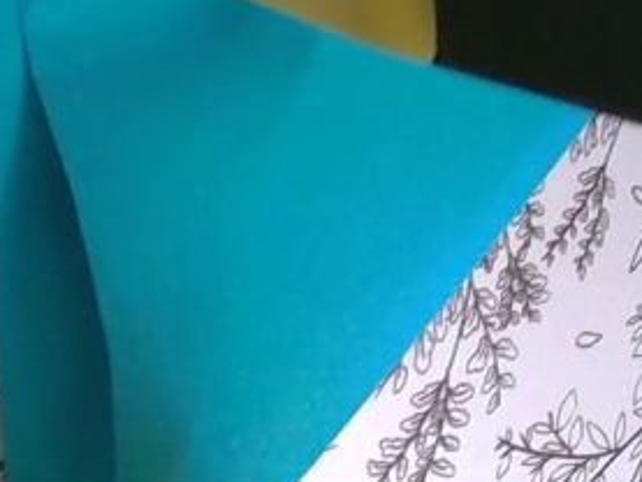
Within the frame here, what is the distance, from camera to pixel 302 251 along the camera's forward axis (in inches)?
4.15

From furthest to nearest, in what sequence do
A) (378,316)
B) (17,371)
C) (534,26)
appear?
1. (378,316)
2. (17,371)
3. (534,26)

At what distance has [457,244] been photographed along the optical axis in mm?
118

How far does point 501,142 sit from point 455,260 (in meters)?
0.017

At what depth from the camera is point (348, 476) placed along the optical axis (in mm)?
118

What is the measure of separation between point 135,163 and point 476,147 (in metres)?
0.045

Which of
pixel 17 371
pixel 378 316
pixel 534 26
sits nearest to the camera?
pixel 534 26

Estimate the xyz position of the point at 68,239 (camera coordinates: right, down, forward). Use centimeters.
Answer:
(-2.6, 0.0, 9.3)

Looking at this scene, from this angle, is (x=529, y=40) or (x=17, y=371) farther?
(x=17, y=371)

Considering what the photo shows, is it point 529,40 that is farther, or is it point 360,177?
point 360,177

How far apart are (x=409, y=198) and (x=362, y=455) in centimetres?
3.5

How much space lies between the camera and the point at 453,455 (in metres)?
0.128

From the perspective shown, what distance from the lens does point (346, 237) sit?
108 millimetres

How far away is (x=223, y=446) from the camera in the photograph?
0.341 ft

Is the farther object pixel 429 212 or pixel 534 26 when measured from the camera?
pixel 429 212

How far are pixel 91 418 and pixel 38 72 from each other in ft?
0.120

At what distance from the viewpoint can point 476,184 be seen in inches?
4.63

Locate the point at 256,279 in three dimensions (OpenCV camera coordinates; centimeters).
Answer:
(-0.7, 0.4, 10.3)

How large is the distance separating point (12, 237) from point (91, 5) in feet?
0.081

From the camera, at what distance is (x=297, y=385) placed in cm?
10.8

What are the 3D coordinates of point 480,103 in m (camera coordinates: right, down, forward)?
(0.020, -0.017, 0.116)

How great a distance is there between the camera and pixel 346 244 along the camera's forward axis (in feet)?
0.355
